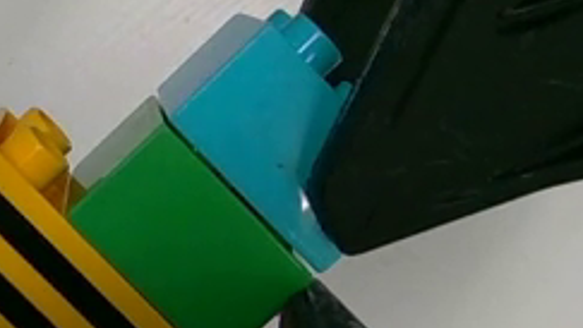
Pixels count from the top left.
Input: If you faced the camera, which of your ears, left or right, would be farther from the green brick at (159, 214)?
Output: Left
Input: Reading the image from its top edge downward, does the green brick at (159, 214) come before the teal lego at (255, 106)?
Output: No
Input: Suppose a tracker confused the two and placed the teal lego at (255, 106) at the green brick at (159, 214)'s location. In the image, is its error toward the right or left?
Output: Left
